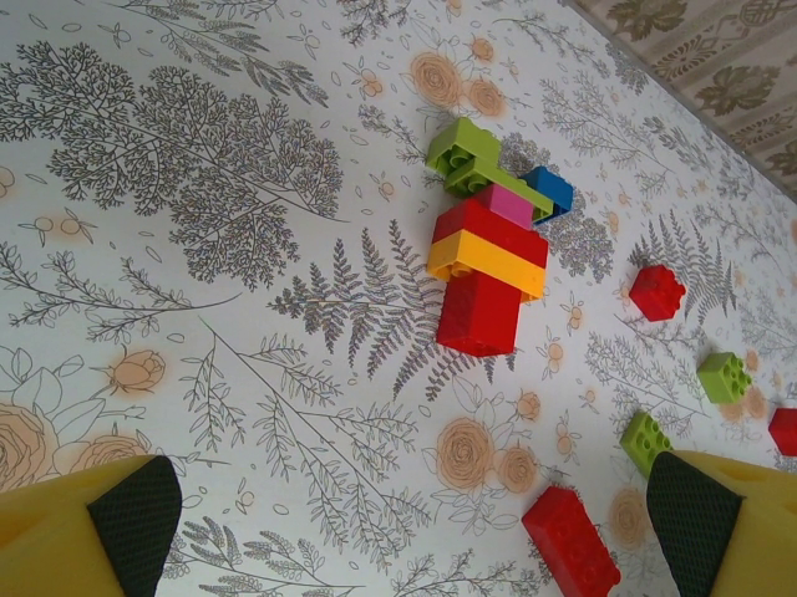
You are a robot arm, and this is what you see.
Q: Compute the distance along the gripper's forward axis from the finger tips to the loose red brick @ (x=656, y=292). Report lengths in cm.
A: The loose red brick @ (x=656, y=292): 26.1 cm.
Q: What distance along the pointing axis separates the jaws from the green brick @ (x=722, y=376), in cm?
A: It's 25.5 cm.
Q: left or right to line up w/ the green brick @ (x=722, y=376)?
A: I'd say right.
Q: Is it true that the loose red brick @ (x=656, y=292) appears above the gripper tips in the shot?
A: Yes.
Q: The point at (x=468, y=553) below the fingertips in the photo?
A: Yes.
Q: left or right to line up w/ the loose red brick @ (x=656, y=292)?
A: I'd say right.
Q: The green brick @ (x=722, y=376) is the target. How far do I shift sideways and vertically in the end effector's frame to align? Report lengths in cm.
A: Move the gripper 25.7 cm right and 15.5 cm down.
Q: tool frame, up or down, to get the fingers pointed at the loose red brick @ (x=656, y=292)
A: You'd move down.
